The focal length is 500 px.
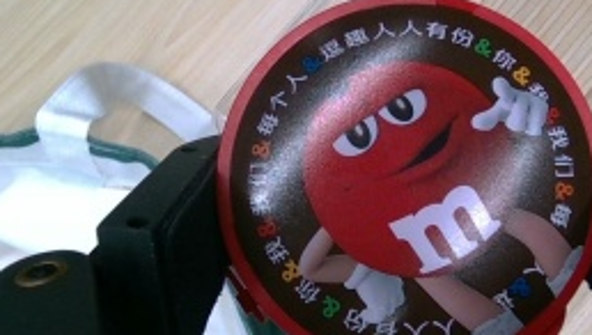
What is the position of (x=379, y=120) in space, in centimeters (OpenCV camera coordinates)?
(1.5, -0.8, 8.6)

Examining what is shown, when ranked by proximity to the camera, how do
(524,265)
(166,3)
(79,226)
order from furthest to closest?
1. (166,3)
2. (79,226)
3. (524,265)

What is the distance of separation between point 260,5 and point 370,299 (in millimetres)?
268

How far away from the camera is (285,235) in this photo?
0.286 ft

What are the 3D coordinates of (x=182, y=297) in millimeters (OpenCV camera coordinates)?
(-17, 20, 78)

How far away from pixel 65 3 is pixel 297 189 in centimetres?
32.1

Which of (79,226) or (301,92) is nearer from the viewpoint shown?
(301,92)

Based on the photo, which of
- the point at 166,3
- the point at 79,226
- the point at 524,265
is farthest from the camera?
the point at 166,3

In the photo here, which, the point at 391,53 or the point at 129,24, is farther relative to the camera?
the point at 129,24

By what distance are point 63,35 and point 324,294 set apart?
0.321 m

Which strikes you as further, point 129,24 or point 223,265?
point 129,24

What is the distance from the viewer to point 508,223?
81 mm

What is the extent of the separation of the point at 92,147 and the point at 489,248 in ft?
0.656

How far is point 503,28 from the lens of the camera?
0.084 meters

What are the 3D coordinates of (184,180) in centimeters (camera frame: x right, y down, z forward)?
(-1.8, 0.2, 8.6)

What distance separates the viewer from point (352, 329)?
0.274ft

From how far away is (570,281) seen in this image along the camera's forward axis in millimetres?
79

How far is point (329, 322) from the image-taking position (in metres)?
0.084

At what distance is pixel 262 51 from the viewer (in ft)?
1.027

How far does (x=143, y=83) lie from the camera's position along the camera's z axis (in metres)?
0.306

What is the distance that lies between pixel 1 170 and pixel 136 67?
98 mm

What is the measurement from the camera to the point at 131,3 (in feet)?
1.112

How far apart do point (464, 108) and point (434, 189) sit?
0.049 feet
